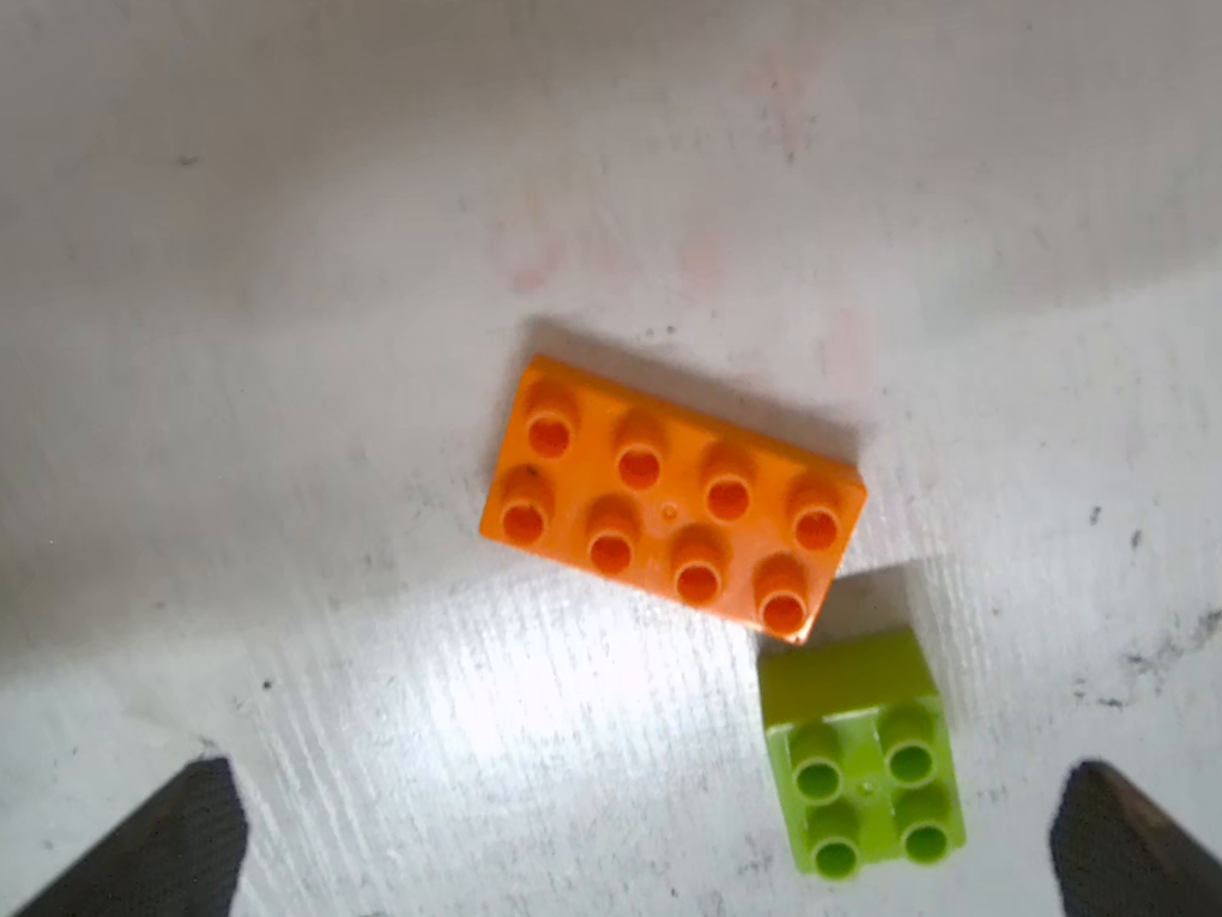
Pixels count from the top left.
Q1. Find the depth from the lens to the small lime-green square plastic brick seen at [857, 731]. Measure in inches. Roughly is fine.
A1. The depth is 6 inches.

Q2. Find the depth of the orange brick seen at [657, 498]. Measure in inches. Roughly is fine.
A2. The depth is 6 inches.

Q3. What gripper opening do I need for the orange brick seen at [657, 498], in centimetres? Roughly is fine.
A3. Around 3 centimetres across.

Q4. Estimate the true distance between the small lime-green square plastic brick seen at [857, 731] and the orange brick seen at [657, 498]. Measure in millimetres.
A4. Somewhere around 54 millimetres.

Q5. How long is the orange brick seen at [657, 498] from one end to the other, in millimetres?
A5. close to 65 millimetres

